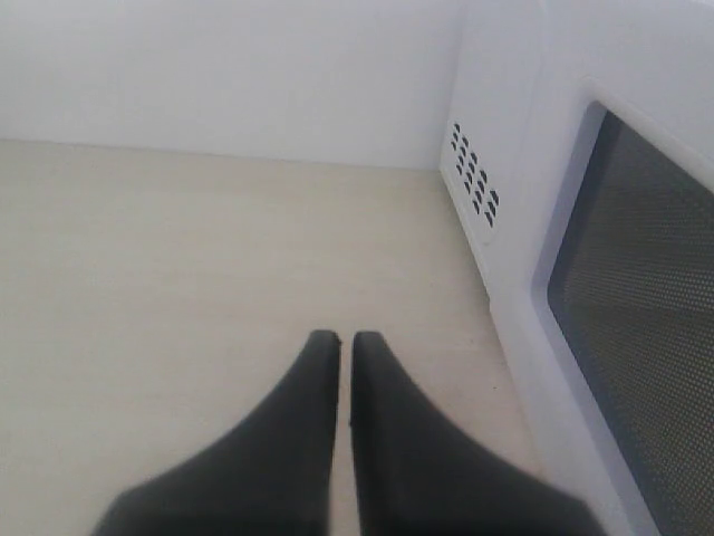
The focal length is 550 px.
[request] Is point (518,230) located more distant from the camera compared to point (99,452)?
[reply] yep
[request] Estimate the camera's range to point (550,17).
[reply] 357 millimetres
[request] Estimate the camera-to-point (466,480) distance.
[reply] 62 millimetres
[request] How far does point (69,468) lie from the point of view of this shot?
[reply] 301 millimetres
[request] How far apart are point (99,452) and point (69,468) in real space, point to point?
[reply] 16 millimetres
